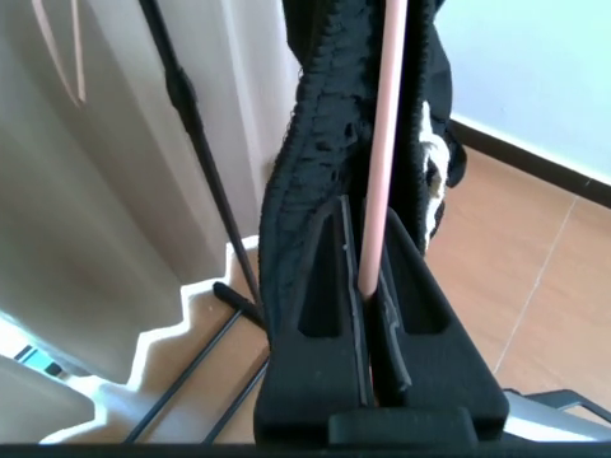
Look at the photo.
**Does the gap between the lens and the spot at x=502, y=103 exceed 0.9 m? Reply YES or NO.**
YES

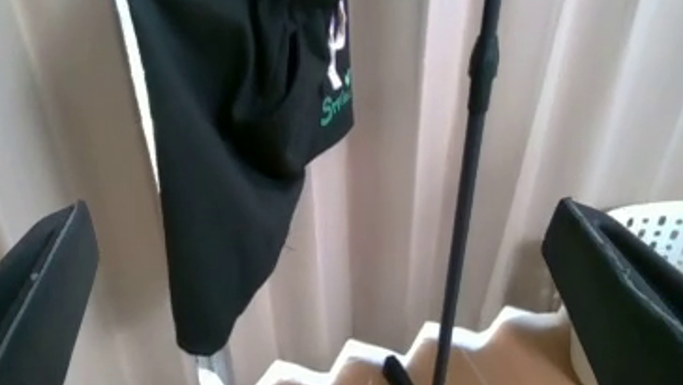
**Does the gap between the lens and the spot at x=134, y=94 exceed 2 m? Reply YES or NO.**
NO

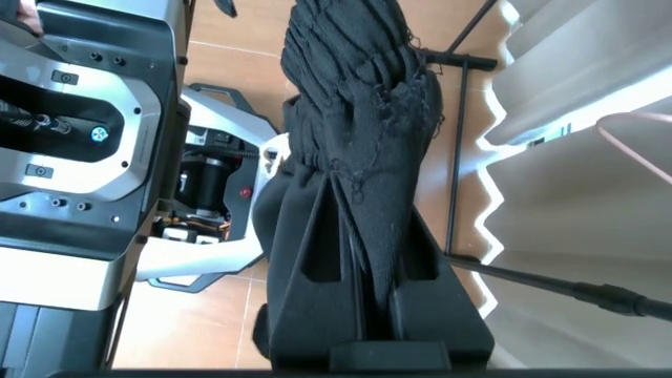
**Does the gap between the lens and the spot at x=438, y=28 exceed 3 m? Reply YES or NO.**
NO

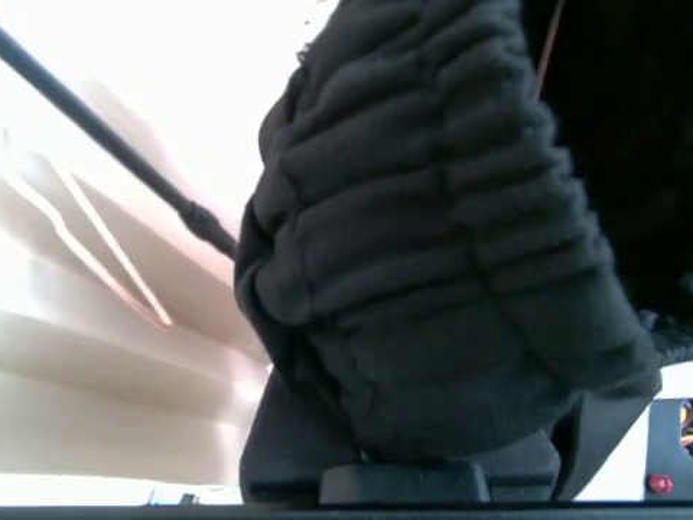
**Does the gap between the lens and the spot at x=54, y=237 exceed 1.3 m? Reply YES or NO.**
NO

